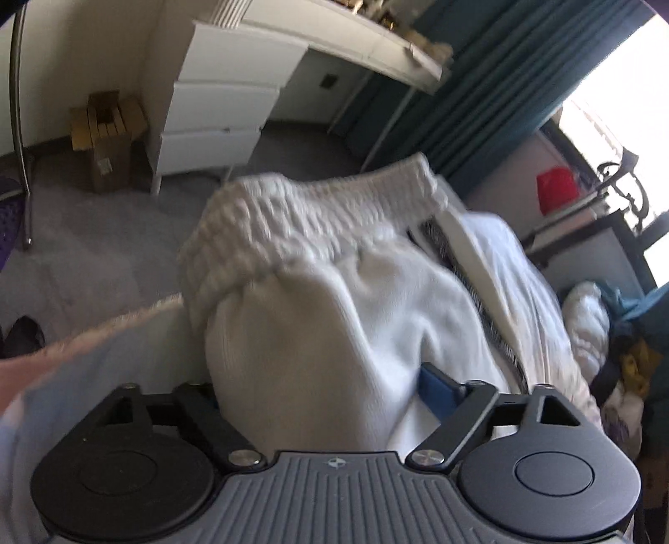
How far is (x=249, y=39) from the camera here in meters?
0.606

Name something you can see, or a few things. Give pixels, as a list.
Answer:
- white trousers (334, 302)

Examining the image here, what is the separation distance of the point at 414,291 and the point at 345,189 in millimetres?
73

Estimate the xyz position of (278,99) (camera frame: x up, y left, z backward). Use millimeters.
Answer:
(842, 270, -1346)

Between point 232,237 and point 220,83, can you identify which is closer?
point 232,237

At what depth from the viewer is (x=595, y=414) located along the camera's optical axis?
0.389 metres

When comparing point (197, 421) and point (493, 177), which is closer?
point (197, 421)

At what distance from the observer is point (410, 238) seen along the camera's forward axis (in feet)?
0.640

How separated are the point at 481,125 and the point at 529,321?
1242 millimetres

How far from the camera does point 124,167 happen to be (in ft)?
2.580

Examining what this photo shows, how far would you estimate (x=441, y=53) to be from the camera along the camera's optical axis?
109.0 centimetres

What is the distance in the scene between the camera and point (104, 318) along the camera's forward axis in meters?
0.636

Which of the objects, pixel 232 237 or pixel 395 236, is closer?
pixel 232 237

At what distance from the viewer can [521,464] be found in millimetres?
49

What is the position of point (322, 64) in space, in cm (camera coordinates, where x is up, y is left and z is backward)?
(100.3, 6.1, -127.1)

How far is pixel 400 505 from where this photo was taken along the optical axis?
0.146ft

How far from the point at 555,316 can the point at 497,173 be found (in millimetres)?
1125

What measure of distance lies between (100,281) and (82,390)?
30.02 inches
